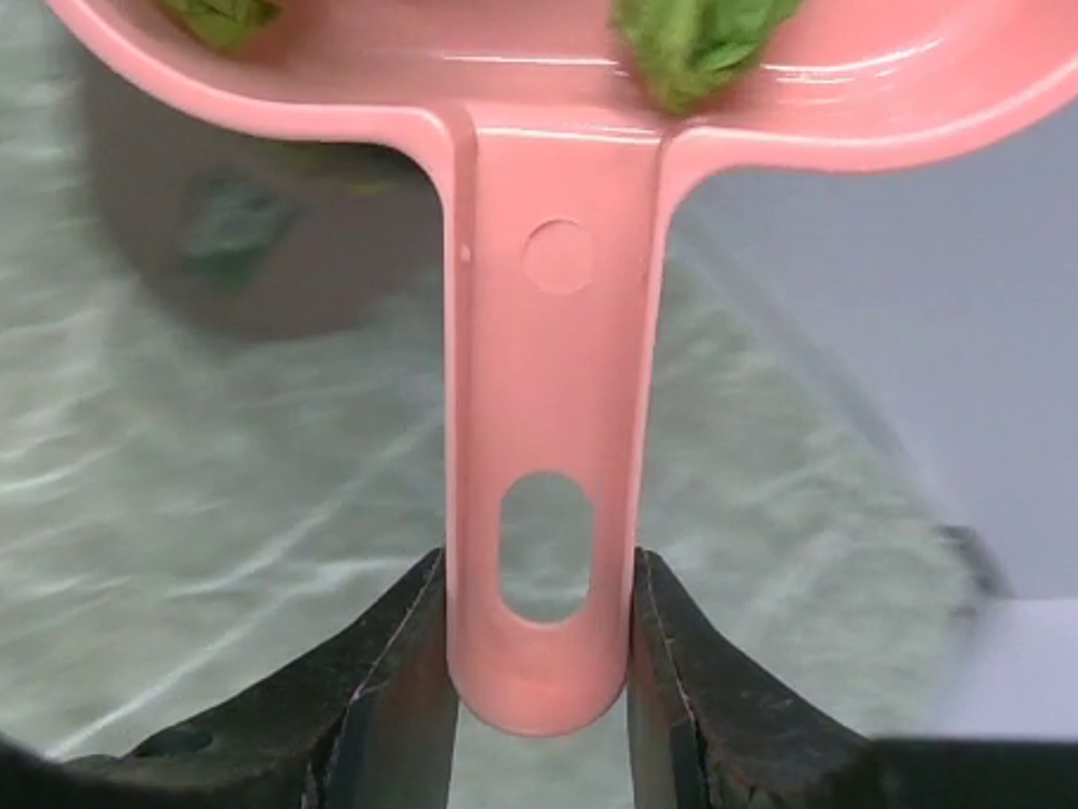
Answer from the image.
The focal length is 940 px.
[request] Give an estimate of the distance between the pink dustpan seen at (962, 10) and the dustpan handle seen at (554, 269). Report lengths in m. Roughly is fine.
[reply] 0.06 m
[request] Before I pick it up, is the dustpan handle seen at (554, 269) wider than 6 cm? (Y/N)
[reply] N
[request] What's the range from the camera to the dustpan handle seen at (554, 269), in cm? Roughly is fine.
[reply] 12 cm
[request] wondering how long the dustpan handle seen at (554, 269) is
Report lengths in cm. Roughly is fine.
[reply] 8 cm
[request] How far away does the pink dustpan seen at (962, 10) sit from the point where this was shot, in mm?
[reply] 121 mm
